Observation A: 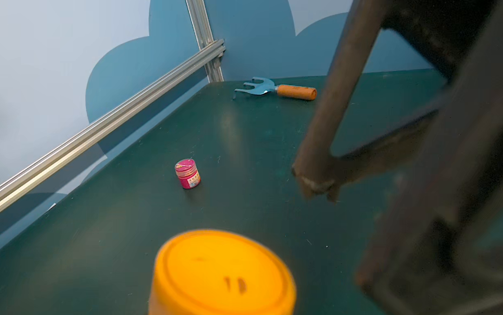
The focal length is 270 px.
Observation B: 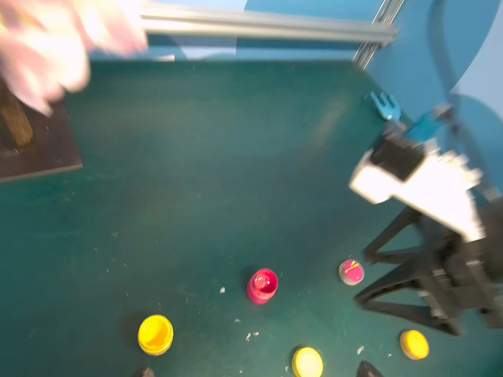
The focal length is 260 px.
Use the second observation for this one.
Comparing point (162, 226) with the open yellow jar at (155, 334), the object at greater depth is point (162, 226).
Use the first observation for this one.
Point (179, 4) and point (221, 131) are 14 inches apart.
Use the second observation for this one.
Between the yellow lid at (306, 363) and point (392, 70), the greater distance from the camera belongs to point (392, 70).
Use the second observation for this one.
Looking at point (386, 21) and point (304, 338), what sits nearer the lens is point (304, 338).
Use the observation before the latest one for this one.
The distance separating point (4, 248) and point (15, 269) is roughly 3 inches.
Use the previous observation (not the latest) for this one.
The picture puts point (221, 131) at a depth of 21 inches.
